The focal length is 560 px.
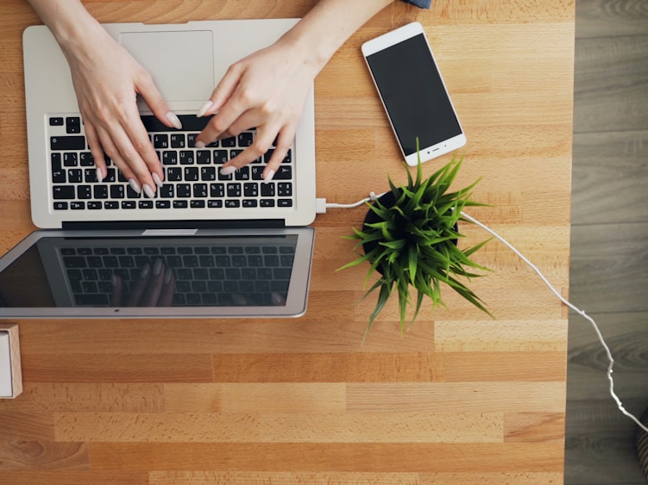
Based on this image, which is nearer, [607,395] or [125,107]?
[125,107]

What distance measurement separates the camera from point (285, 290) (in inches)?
27.3

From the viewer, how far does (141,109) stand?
0.83m

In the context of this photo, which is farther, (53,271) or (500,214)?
(500,214)

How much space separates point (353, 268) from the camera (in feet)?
2.93

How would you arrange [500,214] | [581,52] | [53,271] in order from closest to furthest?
1. [53,271]
2. [500,214]
3. [581,52]

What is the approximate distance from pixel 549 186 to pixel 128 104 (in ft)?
2.12

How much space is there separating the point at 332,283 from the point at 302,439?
0.27 metres

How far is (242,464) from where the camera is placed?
932 mm

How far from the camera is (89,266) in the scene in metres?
0.75

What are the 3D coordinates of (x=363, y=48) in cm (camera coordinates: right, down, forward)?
(6, -30, 85)

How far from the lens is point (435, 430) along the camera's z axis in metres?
0.91

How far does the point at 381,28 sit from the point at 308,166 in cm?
24

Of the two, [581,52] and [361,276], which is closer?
[361,276]

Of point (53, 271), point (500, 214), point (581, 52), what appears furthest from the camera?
point (581, 52)

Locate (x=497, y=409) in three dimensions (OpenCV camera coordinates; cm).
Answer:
(28, 27, 91)

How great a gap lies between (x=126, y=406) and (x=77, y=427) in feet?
0.31

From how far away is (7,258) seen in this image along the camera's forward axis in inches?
30.7

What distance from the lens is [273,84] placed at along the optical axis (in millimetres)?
790

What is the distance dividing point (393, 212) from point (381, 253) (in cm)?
6

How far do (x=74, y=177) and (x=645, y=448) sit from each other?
1313 mm

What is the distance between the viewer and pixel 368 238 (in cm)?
76

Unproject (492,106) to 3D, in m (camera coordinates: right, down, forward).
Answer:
(0.26, -0.21, 0.86)
